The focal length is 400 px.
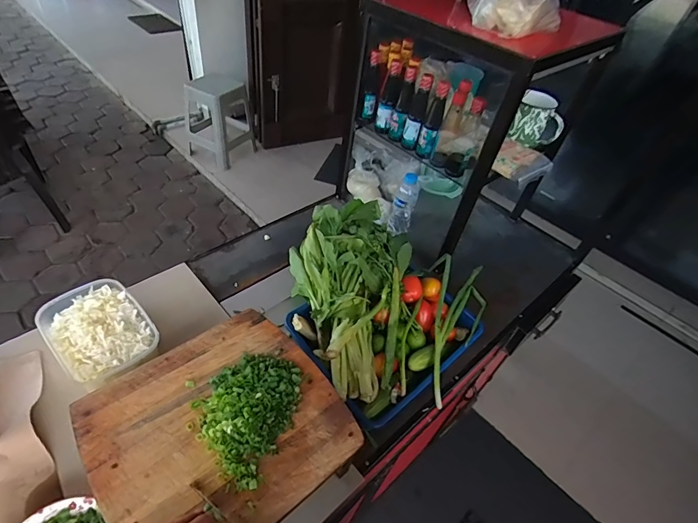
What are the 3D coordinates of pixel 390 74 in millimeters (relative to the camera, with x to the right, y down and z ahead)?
(86, -398, 857)

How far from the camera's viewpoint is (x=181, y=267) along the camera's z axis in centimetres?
88.2

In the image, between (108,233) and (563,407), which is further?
(108,233)

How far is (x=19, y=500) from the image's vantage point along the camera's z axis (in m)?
0.537

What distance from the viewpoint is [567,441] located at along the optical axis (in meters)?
1.722

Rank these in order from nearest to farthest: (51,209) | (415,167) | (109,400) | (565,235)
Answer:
1. (109,400)
2. (415,167)
3. (51,209)
4. (565,235)

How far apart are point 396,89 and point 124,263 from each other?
1.795m

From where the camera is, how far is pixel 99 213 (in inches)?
89.90

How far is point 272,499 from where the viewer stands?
0.460m

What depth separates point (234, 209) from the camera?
96.36 inches

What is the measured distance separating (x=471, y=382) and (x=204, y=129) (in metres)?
2.282

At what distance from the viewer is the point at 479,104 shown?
0.753 m

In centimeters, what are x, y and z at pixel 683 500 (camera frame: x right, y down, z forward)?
(128.6, 92.2, 156.9)

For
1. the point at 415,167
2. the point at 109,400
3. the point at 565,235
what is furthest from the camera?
the point at 565,235

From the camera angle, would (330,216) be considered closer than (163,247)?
Yes

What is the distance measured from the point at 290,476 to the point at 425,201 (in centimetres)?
94.0

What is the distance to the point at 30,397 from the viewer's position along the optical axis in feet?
2.074

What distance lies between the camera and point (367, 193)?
1095 millimetres

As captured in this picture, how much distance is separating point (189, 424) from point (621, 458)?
6.125 ft

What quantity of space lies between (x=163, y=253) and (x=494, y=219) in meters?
1.740

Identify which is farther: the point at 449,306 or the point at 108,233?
the point at 108,233

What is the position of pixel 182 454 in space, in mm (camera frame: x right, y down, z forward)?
(-208, 241, 480)

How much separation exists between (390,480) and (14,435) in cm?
95.1
